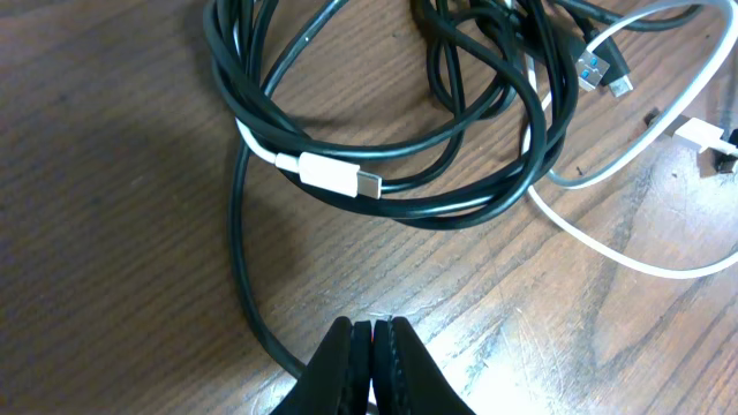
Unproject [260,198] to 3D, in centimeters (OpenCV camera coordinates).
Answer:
(-4.1, -0.3, 13.6)

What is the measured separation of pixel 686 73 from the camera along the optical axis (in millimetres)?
199

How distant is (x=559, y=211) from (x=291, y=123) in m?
0.124

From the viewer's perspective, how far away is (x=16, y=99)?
12.0cm

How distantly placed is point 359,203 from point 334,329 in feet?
0.142

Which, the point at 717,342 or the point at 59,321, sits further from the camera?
the point at 717,342

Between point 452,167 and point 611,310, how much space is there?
0.099 m

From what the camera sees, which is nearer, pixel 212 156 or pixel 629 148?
pixel 212 156

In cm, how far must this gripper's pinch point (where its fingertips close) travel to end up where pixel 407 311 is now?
5.2

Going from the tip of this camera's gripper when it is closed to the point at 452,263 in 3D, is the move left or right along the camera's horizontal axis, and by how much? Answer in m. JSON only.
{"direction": "right", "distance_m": 0.034}

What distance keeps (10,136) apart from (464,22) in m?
0.175

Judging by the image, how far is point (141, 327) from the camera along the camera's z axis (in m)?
0.121

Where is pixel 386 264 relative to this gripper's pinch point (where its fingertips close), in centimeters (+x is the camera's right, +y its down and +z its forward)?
(0.7, -1.2, 4.9)

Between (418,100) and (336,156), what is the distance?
0.204ft

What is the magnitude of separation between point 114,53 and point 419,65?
11.4 cm

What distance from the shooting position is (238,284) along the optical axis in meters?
0.129

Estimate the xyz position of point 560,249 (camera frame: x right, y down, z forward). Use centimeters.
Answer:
(8.4, 1.8, 16.5)

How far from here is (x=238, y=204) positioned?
13.2 cm

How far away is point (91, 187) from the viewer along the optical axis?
12.3 centimetres

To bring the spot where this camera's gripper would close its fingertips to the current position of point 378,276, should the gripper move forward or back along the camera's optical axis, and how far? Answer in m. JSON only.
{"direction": "forward", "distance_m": 0.048}

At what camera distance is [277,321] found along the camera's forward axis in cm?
13.2

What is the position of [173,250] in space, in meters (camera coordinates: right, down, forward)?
(-0.067, 0.014, 0.126)

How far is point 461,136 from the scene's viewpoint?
0.497 feet

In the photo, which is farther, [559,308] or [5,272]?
[559,308]

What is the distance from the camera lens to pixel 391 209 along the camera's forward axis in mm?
115
